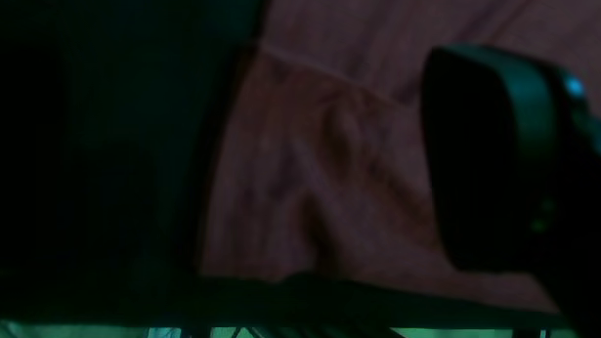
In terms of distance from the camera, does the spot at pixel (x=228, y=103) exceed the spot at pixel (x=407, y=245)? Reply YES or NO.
NO
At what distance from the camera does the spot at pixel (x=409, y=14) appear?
234 millimetres
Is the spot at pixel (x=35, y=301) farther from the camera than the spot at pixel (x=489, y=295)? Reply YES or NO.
NO
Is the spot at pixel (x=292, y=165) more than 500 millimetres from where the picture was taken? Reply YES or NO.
NO
